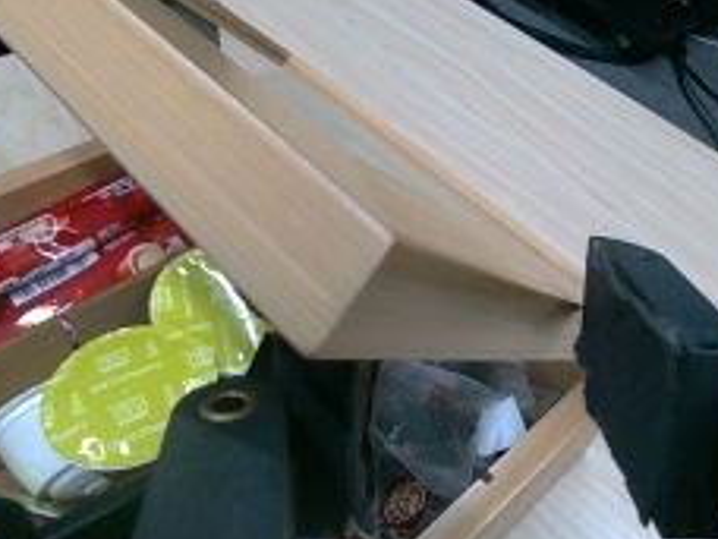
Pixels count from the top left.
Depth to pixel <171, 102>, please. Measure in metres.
Measured from the camera, pixel <171, 102> is 0.070 m away.
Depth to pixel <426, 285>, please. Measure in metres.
Measured from the camera, pixel <426, 285> is 0.067 m away.
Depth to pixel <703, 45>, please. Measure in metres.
Measured from the camera, pixel <703, 45> is 1.829 m away.
